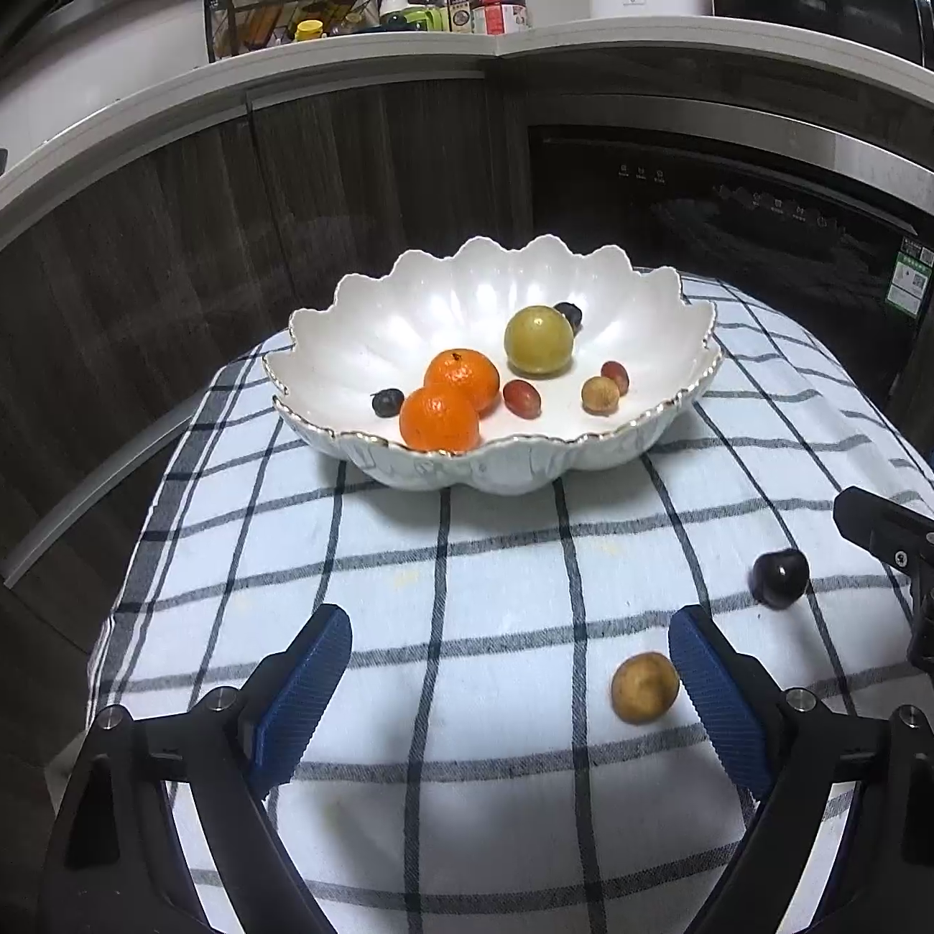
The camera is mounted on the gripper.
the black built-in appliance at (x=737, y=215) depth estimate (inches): 16
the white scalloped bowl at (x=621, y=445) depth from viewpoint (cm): 19
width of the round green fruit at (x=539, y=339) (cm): 5
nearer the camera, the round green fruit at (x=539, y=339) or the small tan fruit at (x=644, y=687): small tan fruit
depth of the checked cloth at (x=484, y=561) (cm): 21
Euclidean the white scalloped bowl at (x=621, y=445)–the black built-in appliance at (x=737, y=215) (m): 0.45
